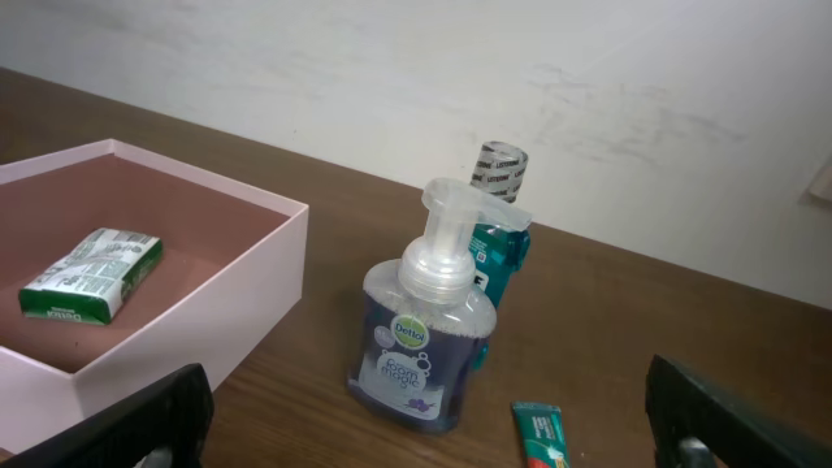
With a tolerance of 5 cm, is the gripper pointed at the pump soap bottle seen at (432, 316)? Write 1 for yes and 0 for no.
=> 0
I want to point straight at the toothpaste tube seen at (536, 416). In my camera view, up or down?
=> down
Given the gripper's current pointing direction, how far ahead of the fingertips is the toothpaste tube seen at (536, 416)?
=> 14.6 cm
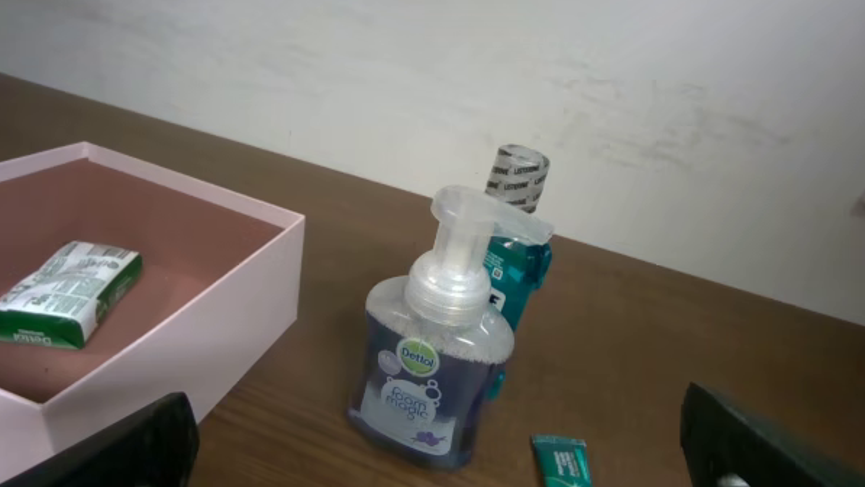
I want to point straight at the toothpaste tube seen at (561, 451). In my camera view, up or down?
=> down
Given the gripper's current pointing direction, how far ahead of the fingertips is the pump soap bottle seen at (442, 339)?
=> 12.4 cm
